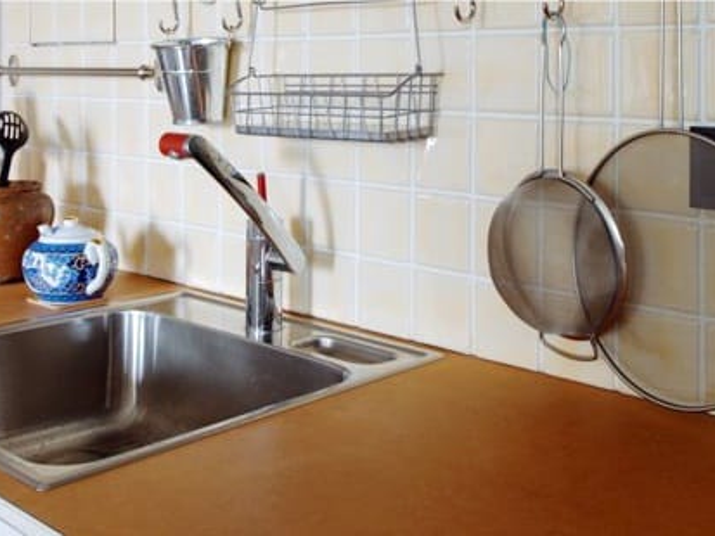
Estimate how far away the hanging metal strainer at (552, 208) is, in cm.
122.4
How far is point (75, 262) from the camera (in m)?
1.65
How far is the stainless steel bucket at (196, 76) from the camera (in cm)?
163.1
